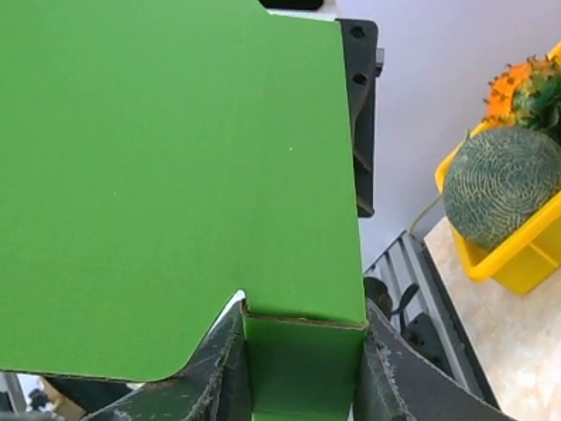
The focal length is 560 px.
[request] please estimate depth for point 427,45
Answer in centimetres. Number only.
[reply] 70.3
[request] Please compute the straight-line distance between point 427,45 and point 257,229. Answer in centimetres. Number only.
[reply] 65.1
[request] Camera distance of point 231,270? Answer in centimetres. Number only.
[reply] 11.1
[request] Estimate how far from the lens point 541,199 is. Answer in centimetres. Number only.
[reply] 45.3
